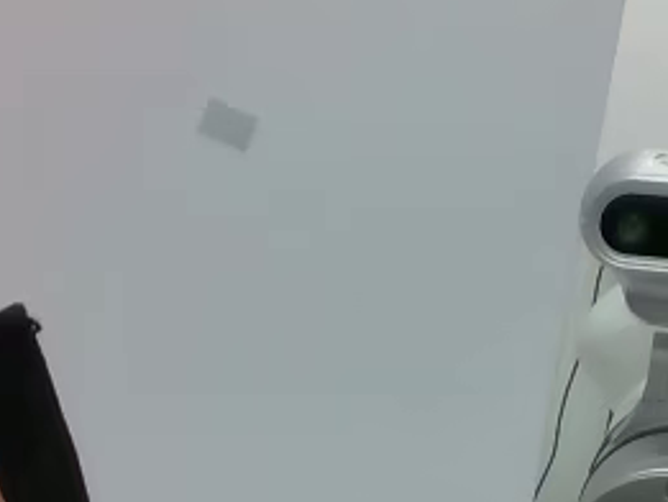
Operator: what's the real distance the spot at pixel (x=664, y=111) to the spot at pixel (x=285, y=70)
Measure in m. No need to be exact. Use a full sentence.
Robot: A straight line from the spot at pixel (x=664, y=111) to the spot at pixel (x=285, y=70) would be 1.15 m long.
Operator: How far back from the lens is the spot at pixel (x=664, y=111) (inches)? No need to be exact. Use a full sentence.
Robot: In this image, the depth of the spot at pixel (x=664, y=111) is roughly 76 in.
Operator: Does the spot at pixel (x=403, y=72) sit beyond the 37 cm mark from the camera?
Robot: Yes
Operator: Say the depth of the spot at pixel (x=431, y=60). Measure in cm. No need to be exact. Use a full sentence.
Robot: The camera is separated from the spot at pixel (x=431, y=60) by 87 cm.
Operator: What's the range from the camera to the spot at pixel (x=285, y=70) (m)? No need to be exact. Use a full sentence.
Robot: The depth of the spot at pixel (x=285, y=70) is 0.88 m.
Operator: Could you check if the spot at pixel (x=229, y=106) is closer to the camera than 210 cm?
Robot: Yes
